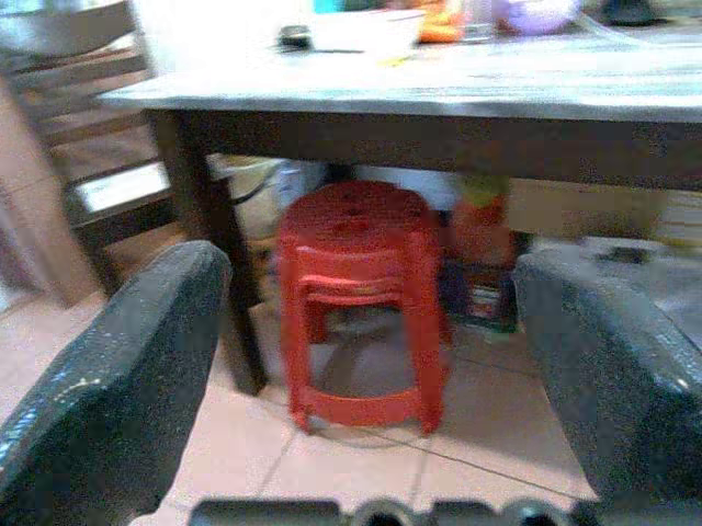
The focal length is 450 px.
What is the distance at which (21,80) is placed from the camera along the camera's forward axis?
3.660ft

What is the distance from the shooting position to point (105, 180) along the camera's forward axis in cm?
119.4

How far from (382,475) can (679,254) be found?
0.736 m

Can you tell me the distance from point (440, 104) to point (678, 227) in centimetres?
72.4

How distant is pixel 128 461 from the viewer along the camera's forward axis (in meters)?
0.063

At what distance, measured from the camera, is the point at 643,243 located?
0.855 meters

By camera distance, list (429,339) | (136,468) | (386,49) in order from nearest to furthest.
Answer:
(136,468)
(386,49)
(429,339)

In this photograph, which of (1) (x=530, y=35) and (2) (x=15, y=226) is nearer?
(1) (x=530, y=35)

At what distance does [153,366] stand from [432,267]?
0.723m

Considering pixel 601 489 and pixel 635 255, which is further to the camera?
pixel 635 255

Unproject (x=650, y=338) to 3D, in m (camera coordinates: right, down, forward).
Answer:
(0.043, 0.012, 0.064)

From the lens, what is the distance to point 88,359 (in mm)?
59

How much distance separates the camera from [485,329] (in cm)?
115.5

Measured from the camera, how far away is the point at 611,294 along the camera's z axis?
0.240 feet

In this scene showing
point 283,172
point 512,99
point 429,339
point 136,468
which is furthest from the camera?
point 283,172

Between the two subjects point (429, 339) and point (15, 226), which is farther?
point (15, 226)

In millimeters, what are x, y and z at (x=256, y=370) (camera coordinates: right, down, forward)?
(-217, 263, 1027)

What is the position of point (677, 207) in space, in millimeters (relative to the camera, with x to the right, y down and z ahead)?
(645, -96, 881)

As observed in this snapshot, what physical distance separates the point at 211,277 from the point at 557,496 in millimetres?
911

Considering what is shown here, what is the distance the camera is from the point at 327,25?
2.708 ft

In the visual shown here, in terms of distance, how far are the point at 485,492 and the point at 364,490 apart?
0.221 metres

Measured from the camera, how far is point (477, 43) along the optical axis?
75.9 centimetres

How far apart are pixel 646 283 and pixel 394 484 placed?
1.999 feet
